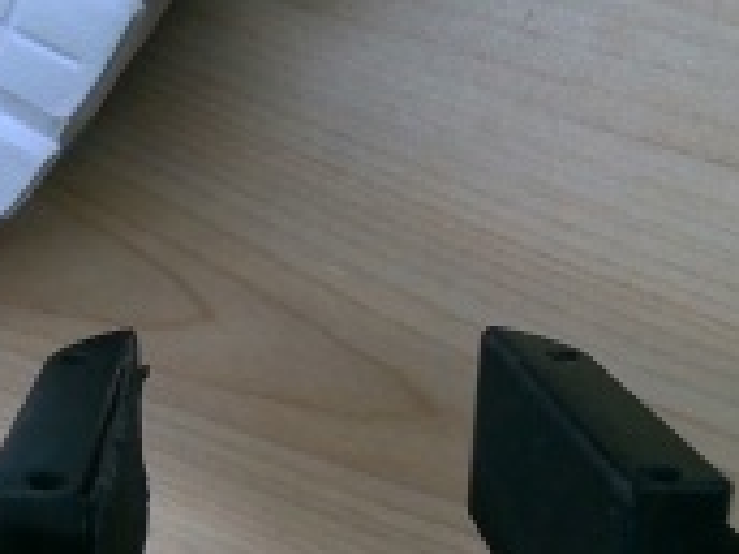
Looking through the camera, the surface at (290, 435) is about 15 cm away.
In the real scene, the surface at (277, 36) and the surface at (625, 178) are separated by 6 cm, point to point.
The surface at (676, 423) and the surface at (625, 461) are 9 cm apart.
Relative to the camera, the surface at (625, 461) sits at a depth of 8 cm.
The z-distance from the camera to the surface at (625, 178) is 16 cm.
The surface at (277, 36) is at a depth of 16 cm.
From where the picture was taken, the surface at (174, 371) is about 15 cm away.
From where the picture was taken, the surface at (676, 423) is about 16 cm away.
